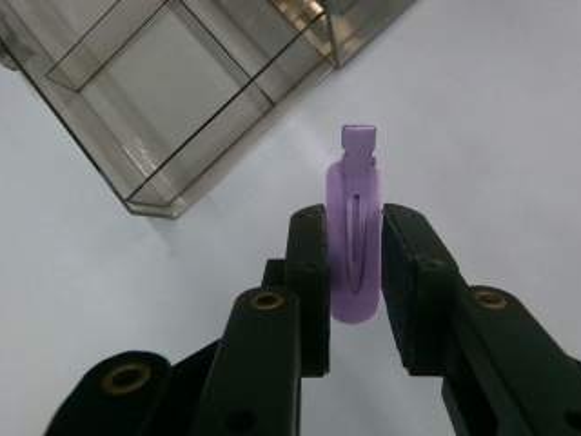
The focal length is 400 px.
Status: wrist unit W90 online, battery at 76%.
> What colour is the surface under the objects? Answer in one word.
White
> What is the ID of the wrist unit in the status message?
The wrist unit's ID is W90.
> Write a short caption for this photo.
Gripper holding a small clip
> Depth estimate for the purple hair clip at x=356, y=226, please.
98 mm
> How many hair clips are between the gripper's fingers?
There is one hair clip between the fingers.
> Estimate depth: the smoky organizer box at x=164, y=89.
181 mm
